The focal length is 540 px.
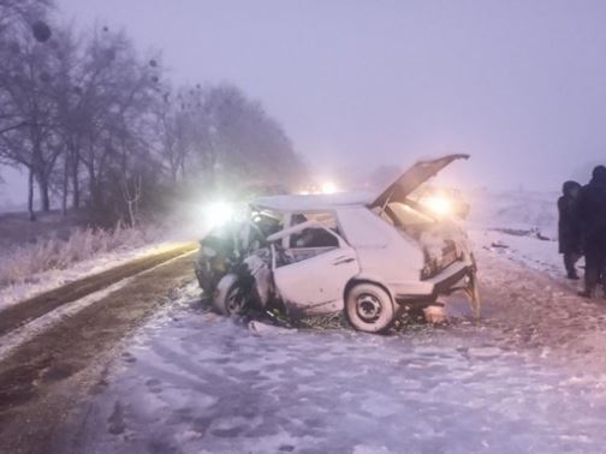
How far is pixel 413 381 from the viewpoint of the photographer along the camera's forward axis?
510 cm

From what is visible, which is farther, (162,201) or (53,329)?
(162,201)

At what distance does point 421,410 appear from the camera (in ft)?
14.5

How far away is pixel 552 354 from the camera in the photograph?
5.75 metres

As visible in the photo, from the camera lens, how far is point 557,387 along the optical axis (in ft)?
15.8

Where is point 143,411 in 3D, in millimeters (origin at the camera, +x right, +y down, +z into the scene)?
(-1374, 1593, 4643)

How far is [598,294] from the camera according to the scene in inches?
344

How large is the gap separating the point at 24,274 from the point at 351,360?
30.9 feet

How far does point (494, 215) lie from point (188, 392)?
32.3m

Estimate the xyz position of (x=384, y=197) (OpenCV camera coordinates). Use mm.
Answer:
(1086, -394, 7134)

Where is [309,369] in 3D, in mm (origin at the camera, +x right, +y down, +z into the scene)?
(69, 1475, 5539)

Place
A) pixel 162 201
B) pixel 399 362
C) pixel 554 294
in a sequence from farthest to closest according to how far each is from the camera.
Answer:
pixel 162 201, pixel 554 294, pixel 399 362

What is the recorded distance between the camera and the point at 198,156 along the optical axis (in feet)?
176

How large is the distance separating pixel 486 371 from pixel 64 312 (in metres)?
6.55

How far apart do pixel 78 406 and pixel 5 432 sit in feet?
2.01

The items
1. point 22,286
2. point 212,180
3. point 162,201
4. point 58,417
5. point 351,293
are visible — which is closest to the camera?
point 58,417

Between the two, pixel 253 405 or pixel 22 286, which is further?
pixel 22 286

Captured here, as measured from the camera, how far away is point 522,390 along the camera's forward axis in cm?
476

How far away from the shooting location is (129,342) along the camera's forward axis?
6.81 metres

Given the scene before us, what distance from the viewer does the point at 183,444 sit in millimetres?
3972

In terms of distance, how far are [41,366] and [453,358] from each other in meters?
4.54

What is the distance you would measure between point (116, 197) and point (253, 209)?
17.4m

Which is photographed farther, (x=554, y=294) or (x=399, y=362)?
(x=554, y=294)
